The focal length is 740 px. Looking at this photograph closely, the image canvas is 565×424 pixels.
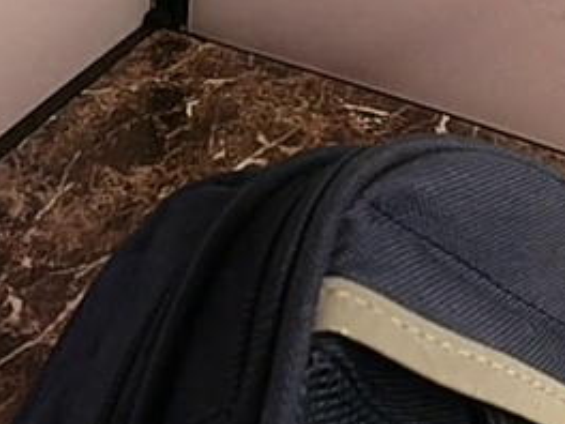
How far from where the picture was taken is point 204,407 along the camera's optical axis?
9.6cm

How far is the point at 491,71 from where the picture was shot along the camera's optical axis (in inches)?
27.37

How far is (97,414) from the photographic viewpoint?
0.107 meters

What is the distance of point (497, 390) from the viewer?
124 mm

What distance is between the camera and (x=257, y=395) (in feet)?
0.302

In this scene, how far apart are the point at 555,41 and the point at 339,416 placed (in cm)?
62.9

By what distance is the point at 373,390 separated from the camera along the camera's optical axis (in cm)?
11.4

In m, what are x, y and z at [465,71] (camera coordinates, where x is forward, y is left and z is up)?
(0.705, -0.182, 0.137)

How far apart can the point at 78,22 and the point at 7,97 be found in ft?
0.359

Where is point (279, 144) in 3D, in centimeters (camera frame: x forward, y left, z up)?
(58.9, 0.3, 5.4)

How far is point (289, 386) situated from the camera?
0.301ft

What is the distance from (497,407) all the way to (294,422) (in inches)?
1.98

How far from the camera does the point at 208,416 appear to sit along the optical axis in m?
0.095

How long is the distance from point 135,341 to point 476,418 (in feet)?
0.198

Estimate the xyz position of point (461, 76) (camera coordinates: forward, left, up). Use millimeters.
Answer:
(710, -179, 133)

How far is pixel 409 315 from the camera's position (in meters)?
0.117
